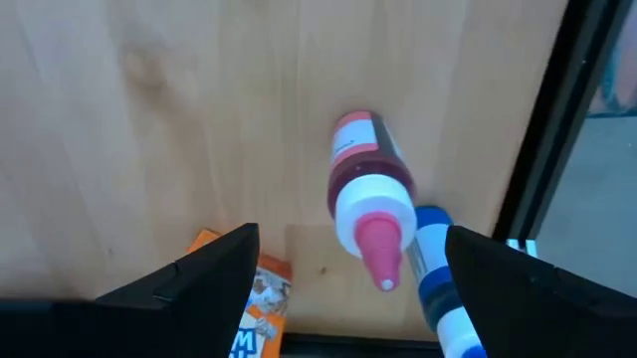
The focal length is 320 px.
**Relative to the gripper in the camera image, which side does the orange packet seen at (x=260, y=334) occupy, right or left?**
left

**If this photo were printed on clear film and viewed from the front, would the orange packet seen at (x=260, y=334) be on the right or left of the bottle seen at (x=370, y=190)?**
left

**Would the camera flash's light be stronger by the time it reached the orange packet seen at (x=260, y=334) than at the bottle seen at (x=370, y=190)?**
no

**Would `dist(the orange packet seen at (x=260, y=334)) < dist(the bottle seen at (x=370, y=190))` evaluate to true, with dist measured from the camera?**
no

